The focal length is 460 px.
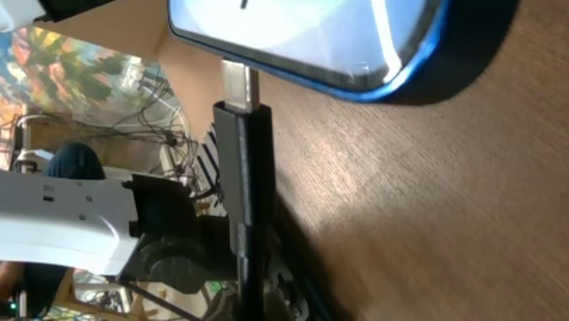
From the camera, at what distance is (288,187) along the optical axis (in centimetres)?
48.3

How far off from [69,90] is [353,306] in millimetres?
2841

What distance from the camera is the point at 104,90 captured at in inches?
113.47

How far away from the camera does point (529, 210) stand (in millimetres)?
291

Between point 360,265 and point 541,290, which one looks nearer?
point 541,290

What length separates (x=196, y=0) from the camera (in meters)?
0.075

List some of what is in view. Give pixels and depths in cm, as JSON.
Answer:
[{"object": "plug", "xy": [238, 84], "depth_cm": 8.5}]

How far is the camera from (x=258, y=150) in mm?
88

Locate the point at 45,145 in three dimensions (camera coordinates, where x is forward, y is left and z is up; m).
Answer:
(2.548, 1.385, 0.089)

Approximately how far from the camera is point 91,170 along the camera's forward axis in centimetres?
192.0

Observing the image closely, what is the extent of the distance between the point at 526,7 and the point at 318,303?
281mm

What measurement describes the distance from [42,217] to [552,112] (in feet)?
1.134

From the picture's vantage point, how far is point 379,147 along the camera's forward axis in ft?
1.290

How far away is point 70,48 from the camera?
8.738ft

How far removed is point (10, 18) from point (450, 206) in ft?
0.974

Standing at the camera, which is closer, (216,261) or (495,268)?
(495,268)

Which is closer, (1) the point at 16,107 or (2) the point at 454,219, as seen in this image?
(2) the point at 454,219

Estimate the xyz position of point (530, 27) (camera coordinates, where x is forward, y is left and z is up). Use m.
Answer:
(0.306, -0.162, 0.088)
